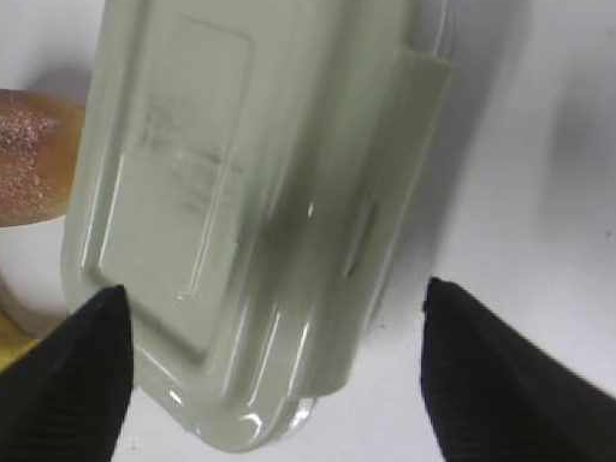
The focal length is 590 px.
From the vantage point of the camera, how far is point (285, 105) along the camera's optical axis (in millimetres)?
138

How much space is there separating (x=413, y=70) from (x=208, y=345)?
0.285 feet

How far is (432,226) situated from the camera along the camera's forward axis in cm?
18.2

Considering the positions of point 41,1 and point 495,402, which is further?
point 41,1

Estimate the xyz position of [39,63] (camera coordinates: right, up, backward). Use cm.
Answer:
(-14.1, 8.8, -30.1)

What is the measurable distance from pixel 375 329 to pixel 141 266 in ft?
0.257

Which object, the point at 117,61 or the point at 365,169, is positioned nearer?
the point at 365,169

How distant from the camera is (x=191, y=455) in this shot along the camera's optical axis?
0.255m

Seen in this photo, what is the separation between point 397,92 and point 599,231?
6.7 centimetres

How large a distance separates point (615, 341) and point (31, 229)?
0.281m

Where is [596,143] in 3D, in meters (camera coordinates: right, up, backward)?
(0.074, 0.022, -0.155)

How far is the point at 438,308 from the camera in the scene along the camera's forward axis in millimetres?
109

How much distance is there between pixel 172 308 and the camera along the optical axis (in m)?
0.165

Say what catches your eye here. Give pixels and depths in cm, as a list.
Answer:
- lunch box (254, 176): 14.5 cm

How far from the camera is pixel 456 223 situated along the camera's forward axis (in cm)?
17.8

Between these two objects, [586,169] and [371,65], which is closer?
[371,65]

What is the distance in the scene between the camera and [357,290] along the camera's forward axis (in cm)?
15.0

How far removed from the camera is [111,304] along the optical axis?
0.344 feet
